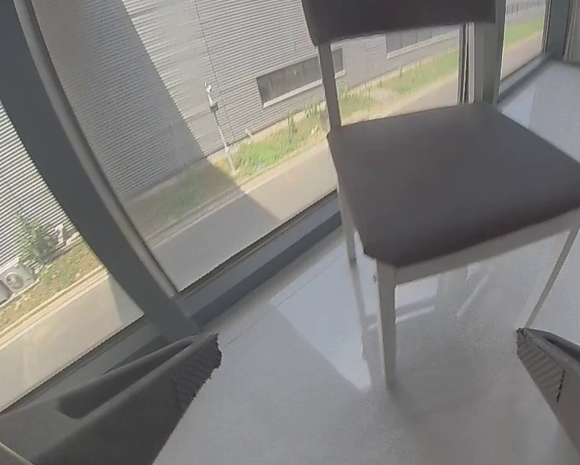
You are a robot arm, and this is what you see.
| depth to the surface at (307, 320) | 802 mm |
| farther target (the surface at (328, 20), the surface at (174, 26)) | the surface at (174, 26) |
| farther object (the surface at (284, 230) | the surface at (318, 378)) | the surface at (284, 230) |
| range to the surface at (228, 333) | 824 mm |
